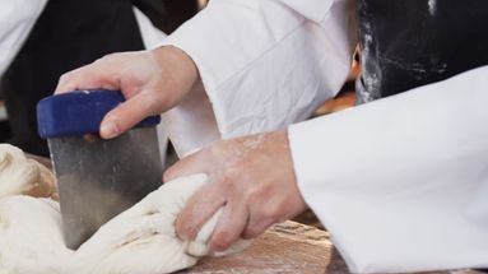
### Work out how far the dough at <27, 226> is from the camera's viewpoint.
approximately 109.7 cm

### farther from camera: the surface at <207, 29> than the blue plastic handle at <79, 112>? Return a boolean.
true

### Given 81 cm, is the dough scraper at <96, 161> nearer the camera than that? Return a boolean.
false

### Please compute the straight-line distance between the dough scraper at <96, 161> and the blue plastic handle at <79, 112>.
approximately 5.4 cm

